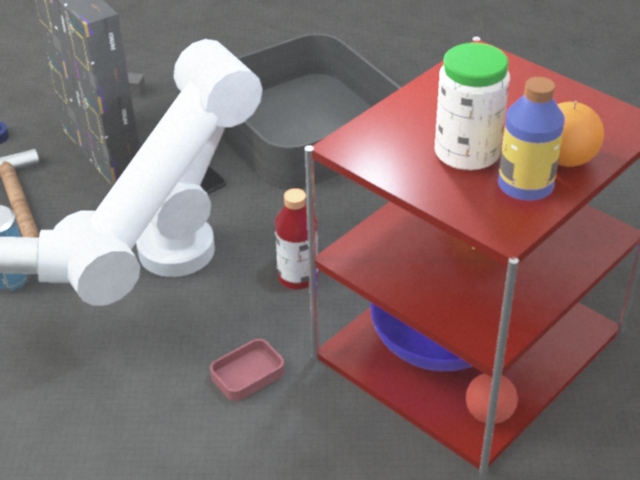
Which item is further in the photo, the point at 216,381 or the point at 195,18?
the point at 195,18

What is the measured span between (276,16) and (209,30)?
144 millimetres

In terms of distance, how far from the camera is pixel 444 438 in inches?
53.53

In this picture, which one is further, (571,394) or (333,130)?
(333,130)

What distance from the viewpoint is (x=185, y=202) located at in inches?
60.45

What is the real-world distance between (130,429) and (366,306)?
1.271 ft

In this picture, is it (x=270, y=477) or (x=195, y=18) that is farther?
(x=195, y=18)

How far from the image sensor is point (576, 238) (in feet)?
4.526

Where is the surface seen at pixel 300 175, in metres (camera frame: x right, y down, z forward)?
(-0.032, -0.106, 1.745)

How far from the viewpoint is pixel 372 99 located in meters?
1.921

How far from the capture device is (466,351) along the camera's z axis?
4.052ft

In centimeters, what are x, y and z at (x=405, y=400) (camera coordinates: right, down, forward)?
(11.3, 21.3, 140.7)

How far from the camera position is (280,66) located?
1971 millimetres

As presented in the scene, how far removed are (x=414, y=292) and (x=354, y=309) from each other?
255 millimetres

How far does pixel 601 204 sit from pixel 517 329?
539 mm

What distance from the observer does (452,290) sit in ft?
4.302

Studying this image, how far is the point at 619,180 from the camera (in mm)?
1768
